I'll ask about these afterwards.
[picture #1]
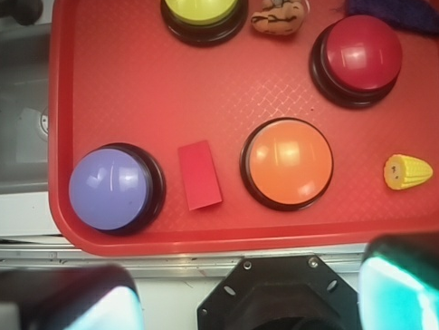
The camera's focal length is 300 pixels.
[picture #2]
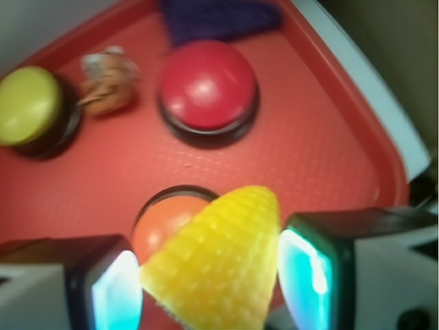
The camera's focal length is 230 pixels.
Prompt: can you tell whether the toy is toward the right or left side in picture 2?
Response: left

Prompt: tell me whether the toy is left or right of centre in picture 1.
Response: right

